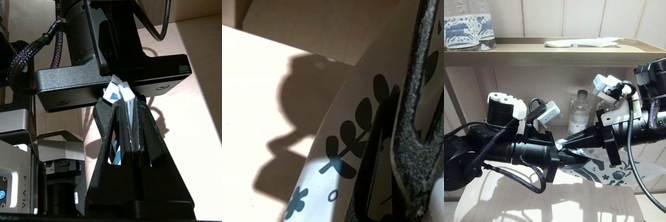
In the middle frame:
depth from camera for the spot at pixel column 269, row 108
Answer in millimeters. 298 mm
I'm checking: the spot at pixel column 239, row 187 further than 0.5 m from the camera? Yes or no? no
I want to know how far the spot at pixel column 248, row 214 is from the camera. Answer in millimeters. 249 mm
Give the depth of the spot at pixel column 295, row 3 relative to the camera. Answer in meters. 1.557 m
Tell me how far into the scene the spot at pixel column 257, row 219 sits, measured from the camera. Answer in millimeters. 248 mm
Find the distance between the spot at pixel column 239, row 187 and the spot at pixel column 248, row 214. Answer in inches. 0.8 in
